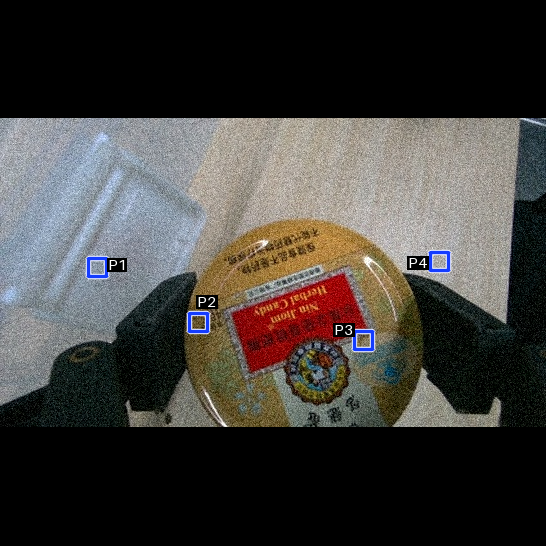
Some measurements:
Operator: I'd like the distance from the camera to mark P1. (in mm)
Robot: 108
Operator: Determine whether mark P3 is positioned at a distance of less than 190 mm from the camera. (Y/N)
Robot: Y
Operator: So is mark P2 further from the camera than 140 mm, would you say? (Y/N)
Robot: N
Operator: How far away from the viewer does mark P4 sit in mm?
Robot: 197
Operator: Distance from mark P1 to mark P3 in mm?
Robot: 101
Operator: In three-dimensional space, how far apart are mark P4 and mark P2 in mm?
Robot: 185
